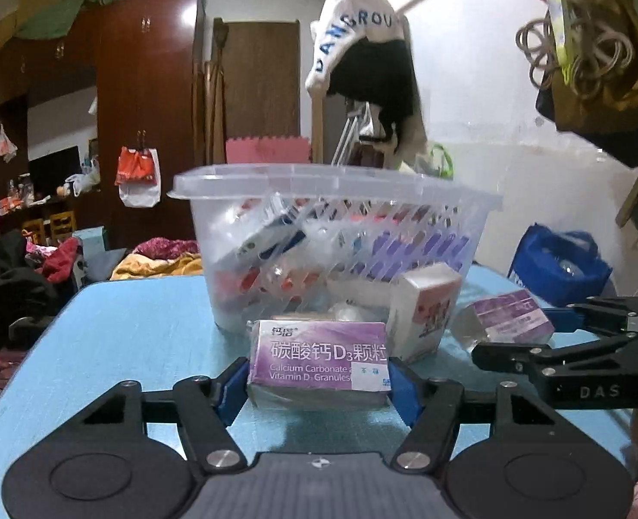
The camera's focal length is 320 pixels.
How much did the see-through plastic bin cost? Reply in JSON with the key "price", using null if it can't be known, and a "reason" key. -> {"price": null, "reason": "The photo doesn't show what the bin cost."}
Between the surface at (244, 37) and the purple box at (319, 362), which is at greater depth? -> The surface at (244, 37)
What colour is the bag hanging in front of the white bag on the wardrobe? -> Red
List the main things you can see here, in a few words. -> Plastic bin, medicine boxes, table, gripper, wardrobe, hanging bags, clothes
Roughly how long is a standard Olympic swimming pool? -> 50 metres
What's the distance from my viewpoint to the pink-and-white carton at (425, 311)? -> ~20.1 cm
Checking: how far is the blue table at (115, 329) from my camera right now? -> ~24.9 cm
